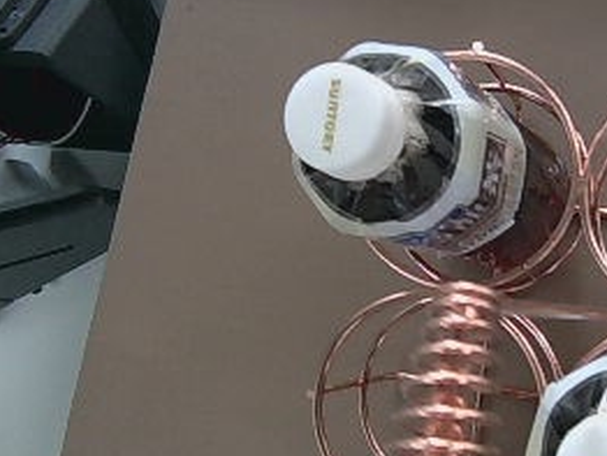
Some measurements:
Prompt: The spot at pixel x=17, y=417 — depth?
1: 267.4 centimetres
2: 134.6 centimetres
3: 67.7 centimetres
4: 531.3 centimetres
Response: 3

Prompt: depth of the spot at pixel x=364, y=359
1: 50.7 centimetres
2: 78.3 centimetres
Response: 1

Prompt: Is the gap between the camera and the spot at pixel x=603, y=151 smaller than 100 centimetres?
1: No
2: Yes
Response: 2

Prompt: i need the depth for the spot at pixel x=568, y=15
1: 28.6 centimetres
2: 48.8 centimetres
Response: 2

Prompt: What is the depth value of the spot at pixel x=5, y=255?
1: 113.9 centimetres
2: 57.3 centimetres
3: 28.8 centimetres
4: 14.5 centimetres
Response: 2

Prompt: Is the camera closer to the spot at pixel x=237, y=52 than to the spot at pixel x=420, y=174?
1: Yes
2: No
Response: 2

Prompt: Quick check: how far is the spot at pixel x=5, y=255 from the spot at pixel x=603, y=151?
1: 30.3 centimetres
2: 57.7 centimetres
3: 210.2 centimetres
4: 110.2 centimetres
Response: 1

